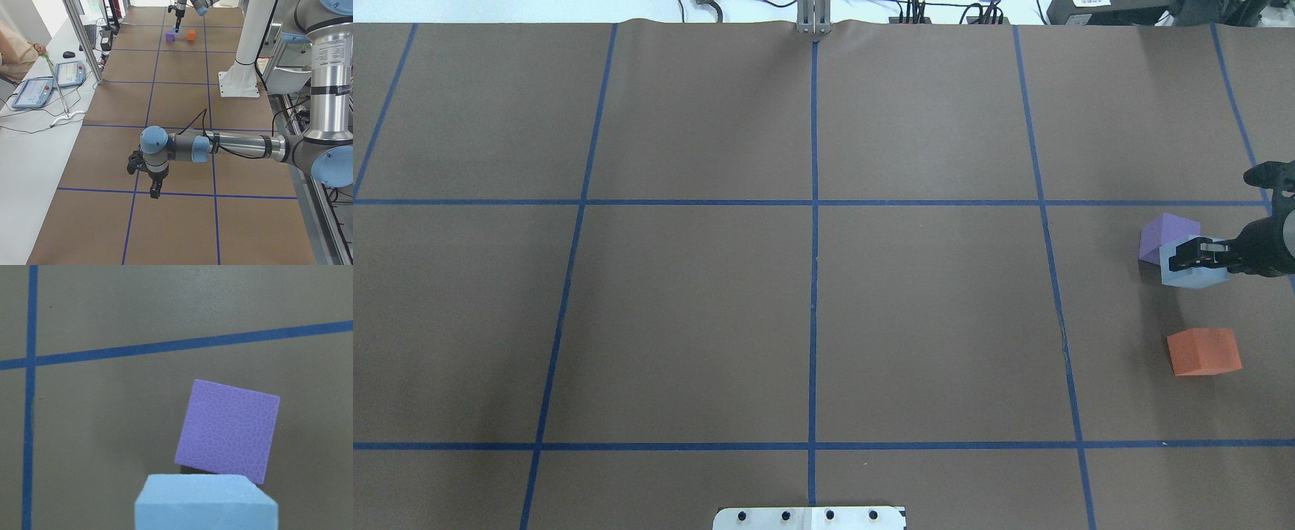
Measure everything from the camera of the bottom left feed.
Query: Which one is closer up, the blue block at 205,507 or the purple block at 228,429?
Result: The blue block
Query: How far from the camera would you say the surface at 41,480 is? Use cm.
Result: 25.6 cm
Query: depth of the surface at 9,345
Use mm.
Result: 280 mm
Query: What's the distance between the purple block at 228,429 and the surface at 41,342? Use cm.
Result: 21.2 cm
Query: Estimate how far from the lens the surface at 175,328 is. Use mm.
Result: 267 mm
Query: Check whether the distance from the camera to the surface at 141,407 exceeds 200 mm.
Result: Yes
